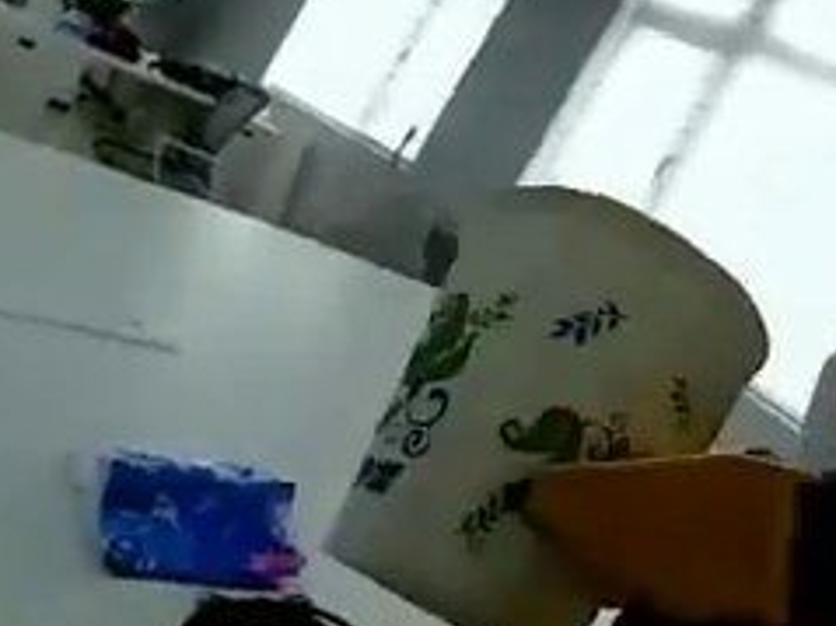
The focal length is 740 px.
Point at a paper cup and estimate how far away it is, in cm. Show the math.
Position in the image: (589, 337)
Opposite edges: (433, 610), (653, 224)
Size in the image = √((653 − 433)² + (610 − 224)²) = 444 px
Actual size ≈ 8.1 cm
Depth = focal length × actual size ÷ size in the image = 740 × 8.1 ÷ 444 = 13.5 cm
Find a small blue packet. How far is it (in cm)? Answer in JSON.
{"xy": [176, 519], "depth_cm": 39.6}
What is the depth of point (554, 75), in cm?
305.7
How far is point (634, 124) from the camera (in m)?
2.793
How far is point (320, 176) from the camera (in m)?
1.810
